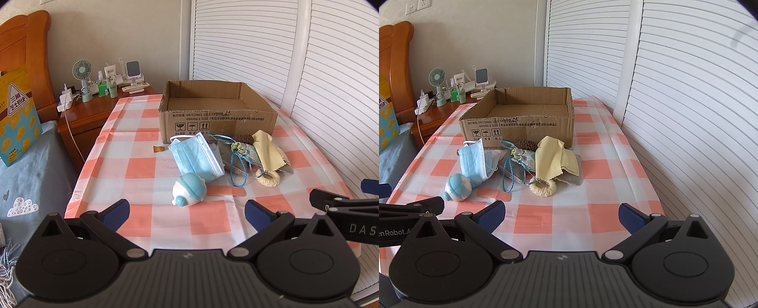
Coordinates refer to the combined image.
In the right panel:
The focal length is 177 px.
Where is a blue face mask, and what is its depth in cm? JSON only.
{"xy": [474, 161], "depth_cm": 30.1}
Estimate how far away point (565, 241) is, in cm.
22.7
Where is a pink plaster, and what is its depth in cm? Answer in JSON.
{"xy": [493, 194], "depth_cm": 28.5}
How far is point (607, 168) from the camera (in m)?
0.346
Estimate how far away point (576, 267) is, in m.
0.051
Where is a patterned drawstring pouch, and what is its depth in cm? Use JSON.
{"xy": [525, 157], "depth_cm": 31.4}
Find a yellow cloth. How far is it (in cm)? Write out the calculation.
Pixel: (552, 156)
Opposite edges: (535, 158), (576, 157)
Apparent size = √((576 − 535)² + (158 − 157)²) = 41 px
Physical size ≈ 7.9 cm
Depth = focal length × physical size / apparent size = 177 × 7.9 / 41 = 34.1 cm
